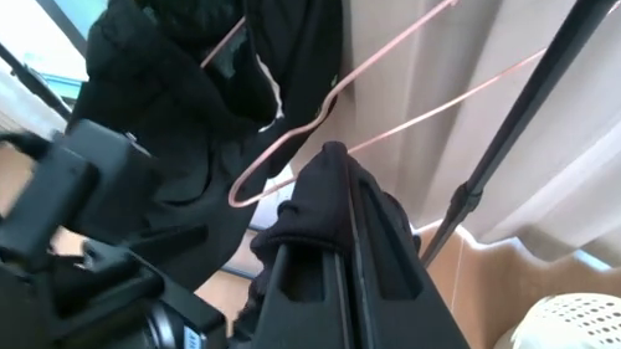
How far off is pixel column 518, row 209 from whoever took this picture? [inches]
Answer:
41
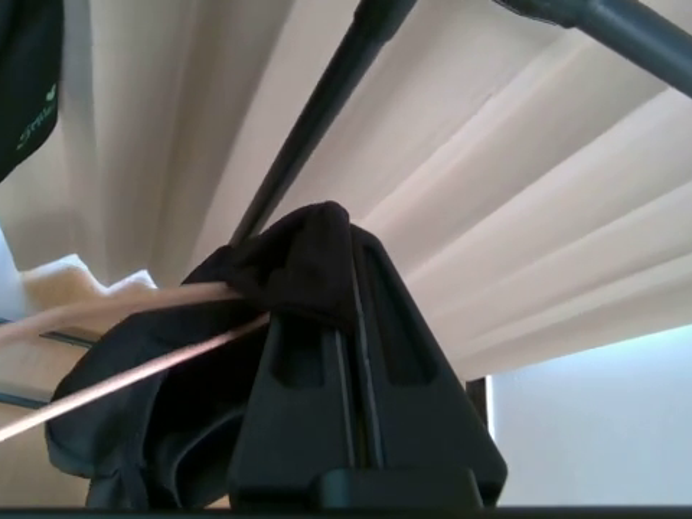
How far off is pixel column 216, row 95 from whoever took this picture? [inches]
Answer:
23
